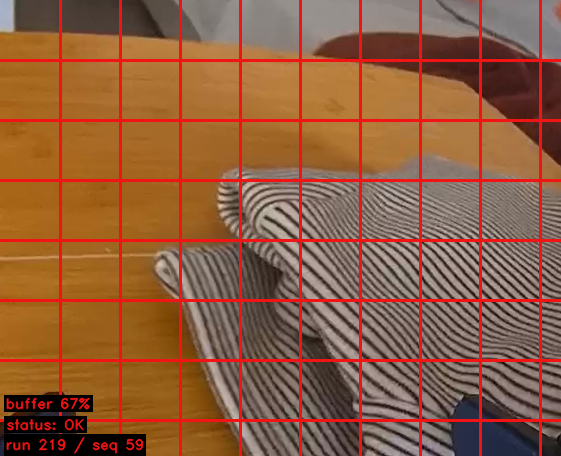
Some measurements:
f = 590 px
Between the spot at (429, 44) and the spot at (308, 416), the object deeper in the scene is the spot at (429, 44).
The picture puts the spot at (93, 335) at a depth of 20 centimetres.
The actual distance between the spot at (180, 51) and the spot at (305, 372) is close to 33 centimetres.
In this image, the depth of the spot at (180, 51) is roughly 44 centimetres.
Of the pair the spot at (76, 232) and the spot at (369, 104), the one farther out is the spot at (369, 104).
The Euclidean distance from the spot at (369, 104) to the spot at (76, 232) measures 28 centimetres.
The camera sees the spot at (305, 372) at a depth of 18 centimetres.
